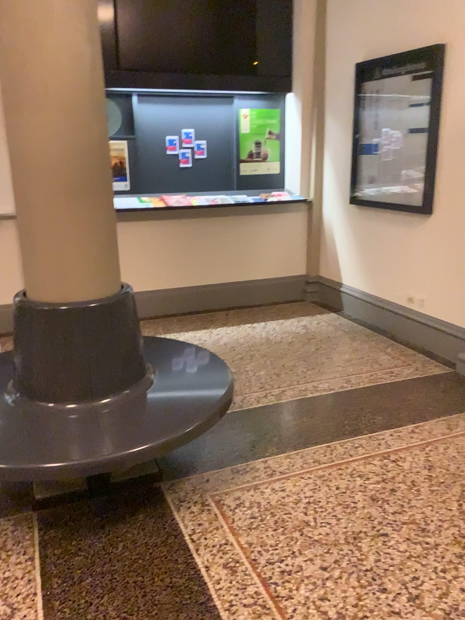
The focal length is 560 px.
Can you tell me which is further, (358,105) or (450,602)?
(358,105)

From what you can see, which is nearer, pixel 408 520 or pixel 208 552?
pixel 208 552

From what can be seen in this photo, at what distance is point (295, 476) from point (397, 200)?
2.50 m

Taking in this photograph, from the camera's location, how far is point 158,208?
4.86 meters

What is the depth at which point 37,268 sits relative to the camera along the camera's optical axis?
221cm

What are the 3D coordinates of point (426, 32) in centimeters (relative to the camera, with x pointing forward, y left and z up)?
(377, -132, 189)

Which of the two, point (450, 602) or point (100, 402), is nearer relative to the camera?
point (450, 602)

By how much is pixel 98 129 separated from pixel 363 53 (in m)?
3.04

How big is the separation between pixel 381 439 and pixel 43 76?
2.28m

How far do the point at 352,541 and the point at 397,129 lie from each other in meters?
3.11

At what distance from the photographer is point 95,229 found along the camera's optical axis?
2.31 meters

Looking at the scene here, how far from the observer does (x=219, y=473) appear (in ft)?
8.59

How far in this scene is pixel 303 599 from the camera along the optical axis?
1873 mm

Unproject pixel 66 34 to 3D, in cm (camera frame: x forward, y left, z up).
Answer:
(206, 61, 101)

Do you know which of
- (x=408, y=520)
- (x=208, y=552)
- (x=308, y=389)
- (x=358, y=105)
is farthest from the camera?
(x=358, y=105)

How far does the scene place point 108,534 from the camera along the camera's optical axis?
221 centimetres

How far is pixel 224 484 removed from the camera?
8.31ft

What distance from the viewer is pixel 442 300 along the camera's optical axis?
3.99 metres

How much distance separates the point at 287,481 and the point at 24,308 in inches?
54.1

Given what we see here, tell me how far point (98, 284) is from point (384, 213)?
2820 millimetres

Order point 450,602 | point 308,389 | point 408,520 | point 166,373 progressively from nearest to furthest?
1. point 450,602
2. point 408,520
3. point 166,373
4. point 308,389

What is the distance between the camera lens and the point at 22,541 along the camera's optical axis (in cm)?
218

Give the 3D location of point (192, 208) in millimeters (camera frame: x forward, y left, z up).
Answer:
(4947, 352, 902)
